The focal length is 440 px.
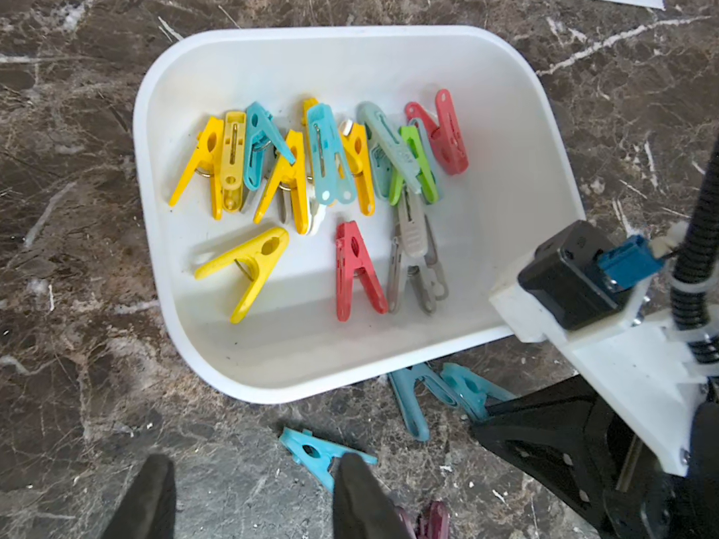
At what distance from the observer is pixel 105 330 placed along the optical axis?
210 mm

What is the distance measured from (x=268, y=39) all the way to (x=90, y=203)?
124 mm

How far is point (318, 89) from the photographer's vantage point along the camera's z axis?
0.272 meters

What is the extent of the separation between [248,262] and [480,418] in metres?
0.168

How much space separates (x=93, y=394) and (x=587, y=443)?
9.14 inches

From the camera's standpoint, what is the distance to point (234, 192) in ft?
0.807

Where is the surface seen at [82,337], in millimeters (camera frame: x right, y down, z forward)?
(-140, 33, 204)

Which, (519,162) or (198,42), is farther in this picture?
(519,162)

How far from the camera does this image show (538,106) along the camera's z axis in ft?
0.965

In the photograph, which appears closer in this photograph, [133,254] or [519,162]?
[133,254]

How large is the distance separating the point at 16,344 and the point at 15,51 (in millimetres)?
150

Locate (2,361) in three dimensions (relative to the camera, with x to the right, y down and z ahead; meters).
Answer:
(-0.171, 0.043, 0.185)

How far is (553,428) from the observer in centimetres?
25.2

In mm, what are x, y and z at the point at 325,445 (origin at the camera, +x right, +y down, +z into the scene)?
(-21, 88, 251)

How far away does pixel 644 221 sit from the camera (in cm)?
42.8

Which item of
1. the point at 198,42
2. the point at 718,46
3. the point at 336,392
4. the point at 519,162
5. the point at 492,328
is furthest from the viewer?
the point at 718,46

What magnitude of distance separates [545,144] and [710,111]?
304 millimetres

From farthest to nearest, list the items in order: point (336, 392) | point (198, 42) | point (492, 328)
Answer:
point (336, 392), point (492, 328), point (198, 42)

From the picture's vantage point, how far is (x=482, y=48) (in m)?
0.284

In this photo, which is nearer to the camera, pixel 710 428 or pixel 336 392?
pixel 710 428

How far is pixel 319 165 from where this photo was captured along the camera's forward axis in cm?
24.9

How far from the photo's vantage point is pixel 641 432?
0.712 ft

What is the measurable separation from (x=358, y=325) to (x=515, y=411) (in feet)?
0.316
